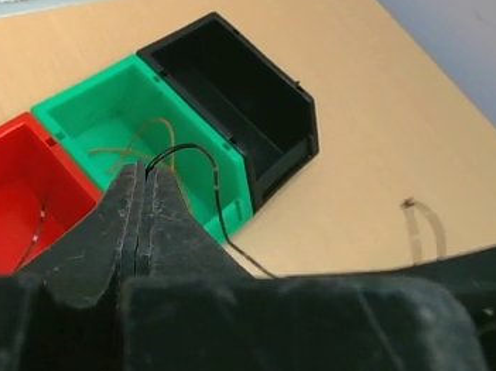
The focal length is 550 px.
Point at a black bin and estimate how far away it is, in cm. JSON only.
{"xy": [214, 67], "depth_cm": 60.8}
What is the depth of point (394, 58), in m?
0.762
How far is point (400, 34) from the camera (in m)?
0.802
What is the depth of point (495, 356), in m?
0.192
